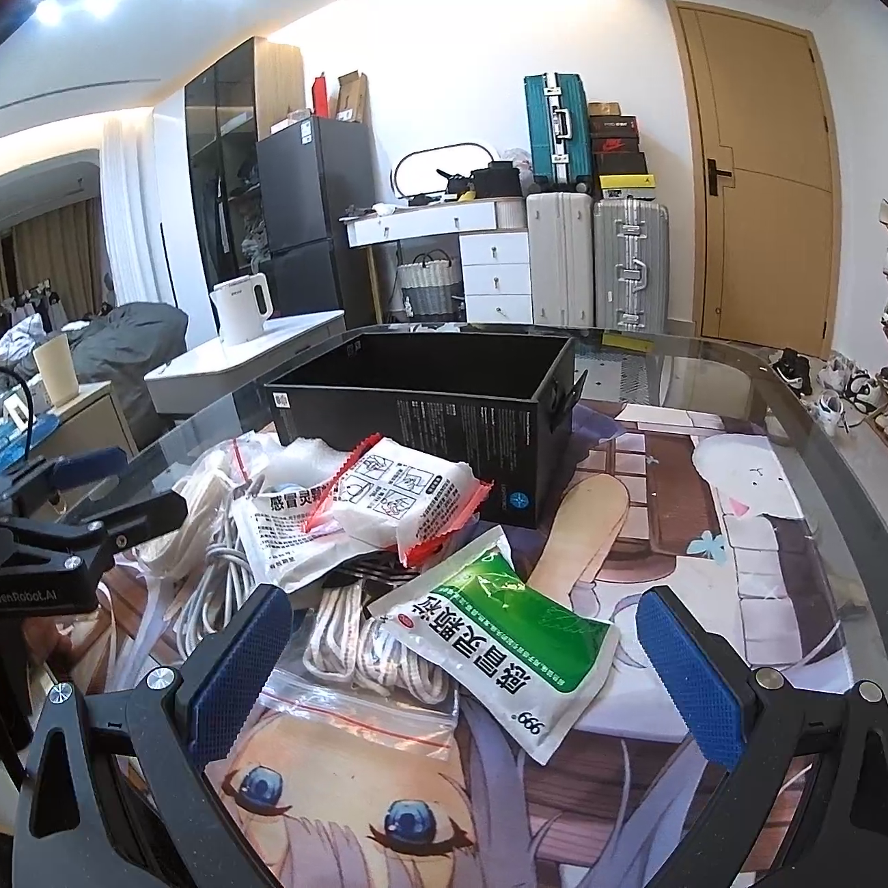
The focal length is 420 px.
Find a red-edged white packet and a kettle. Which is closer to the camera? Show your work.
Red-edged white packet: pixel (401, 497), depth: about 17.3 cm
Kettle: pixel (241, 322), depth: about 120.5 cm
Depths: 17.3 < 120.5
Closer to the camera: red-edged white packet
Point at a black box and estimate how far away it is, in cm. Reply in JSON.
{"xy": [488, 402], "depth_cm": 19.4}
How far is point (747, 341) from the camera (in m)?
1.970
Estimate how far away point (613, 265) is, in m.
1.634
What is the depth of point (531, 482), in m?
0.208
